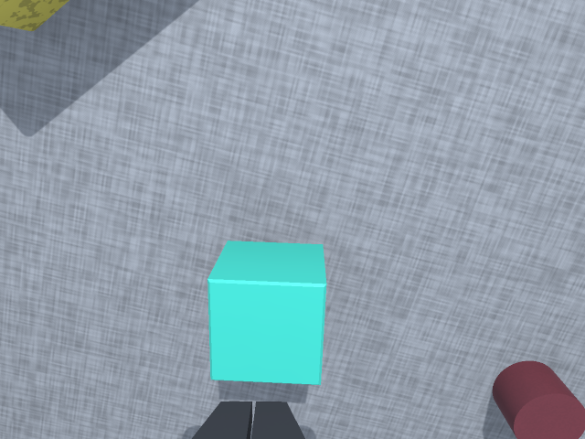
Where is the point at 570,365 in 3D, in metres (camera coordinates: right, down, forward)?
(0.118, 0.062, 0.187)

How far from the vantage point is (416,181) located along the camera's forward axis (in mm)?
166

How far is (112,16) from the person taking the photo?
0.503ft

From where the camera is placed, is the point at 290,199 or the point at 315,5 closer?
the point at 315,5

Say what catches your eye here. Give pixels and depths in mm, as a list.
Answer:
- block (267, 313): 142 mm
- cylinder (537, 402): 169 mm

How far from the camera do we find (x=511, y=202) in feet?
0.55

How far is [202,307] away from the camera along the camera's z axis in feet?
0.61

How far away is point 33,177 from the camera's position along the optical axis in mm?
171

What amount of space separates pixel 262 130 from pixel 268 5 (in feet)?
0.14

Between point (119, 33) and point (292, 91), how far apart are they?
6.4cm

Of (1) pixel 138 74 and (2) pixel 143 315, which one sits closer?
(1) pixel 138 74

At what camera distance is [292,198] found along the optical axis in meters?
0.17

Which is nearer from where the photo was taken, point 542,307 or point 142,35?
point 142,35

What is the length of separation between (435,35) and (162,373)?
176 mm

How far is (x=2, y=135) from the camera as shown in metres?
0.17

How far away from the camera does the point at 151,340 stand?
0.19 meters

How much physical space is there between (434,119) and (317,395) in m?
0.13

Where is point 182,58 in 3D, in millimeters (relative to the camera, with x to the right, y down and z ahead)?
(-39, -57, 156)
